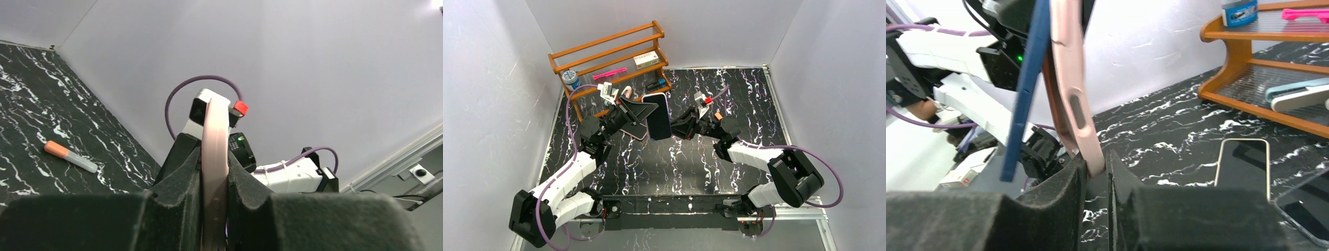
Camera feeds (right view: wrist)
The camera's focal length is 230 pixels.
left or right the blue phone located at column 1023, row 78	left
